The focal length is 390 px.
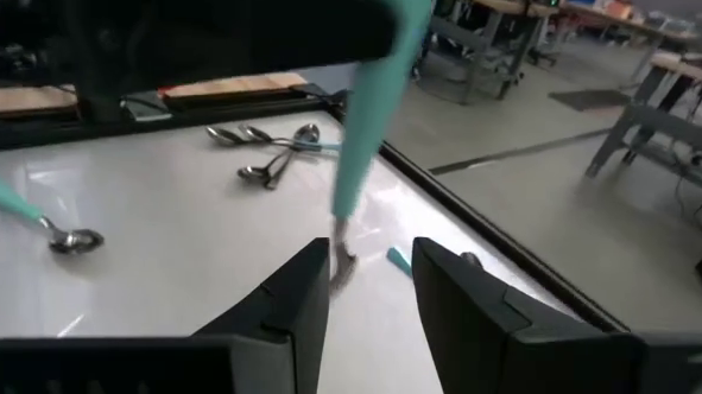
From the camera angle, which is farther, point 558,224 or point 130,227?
point 558,224

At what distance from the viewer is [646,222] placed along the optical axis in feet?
7.65

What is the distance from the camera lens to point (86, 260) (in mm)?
363

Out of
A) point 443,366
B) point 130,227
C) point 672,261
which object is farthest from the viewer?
point 672,261

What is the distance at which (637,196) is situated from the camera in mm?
2584

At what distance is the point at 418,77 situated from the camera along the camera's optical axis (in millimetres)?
3707

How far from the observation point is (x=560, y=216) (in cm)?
219.8

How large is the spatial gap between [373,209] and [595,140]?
11.391 ft

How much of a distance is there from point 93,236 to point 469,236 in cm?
43.1

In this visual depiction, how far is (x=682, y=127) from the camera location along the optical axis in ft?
7.48

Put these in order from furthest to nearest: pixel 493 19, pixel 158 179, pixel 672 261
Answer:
1. pixel 493 19
2. pixel 672 261
3. pixel 158 179

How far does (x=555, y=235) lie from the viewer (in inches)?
80.07

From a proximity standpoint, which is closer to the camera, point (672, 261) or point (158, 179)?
point (158, 179)

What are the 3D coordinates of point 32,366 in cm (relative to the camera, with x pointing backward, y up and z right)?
(-3.5, -1.5, -2.9)

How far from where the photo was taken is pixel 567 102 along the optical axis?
12.955 feet

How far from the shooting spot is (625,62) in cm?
531.1

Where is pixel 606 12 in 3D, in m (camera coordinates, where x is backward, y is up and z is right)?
(-4.908, 2.362, 3.264)

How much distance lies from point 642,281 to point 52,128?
230.6 cm

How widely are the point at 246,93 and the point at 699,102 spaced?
3.28 meters

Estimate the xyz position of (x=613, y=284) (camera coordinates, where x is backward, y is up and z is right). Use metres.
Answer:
(-1.803, -0.407, 1.224)

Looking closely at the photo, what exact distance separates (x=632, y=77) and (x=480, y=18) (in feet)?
10.48

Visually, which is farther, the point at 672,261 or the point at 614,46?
the point at 614,46

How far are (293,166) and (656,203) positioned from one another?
2.88 meters
